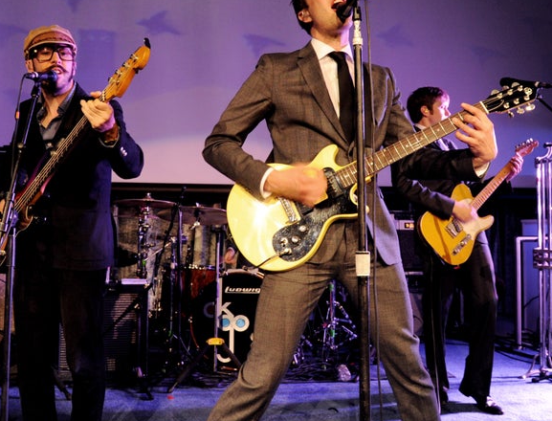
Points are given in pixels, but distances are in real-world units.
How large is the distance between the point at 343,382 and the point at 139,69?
3.91 metres

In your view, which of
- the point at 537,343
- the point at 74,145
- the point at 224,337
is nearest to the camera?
the point at 74,145

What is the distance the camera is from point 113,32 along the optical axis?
268 inches

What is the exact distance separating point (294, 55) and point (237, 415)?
1.61 m

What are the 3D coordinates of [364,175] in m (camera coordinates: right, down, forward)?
(0.32, -0.13, 2.14)

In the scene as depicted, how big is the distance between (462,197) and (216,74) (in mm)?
3518

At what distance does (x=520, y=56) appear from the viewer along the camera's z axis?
7.58 metres

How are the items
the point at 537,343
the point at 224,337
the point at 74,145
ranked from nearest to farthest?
the point at 74,145
the point at 224,337
the point at 537,343

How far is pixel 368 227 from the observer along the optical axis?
2436 millimetres

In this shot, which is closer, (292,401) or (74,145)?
(74,145)

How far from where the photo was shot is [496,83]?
24.5 feet

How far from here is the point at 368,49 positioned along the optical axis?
7.91 feet

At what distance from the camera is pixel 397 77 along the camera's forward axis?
7340 mm

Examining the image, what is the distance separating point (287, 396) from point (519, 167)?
110 inches

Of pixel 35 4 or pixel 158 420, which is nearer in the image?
pixel 158 420

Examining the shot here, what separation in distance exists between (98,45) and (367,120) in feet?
17.0

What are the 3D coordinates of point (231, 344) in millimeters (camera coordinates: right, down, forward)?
(-474, 1415, 6164)

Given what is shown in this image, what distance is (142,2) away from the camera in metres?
6.86

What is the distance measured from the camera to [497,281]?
7939 mm

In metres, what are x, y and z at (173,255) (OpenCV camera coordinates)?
(-1.22, 0.54, 6.93)

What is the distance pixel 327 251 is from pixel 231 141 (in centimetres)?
66

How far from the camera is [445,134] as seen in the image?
2552 millimetres

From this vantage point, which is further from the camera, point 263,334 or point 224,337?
point 224,337
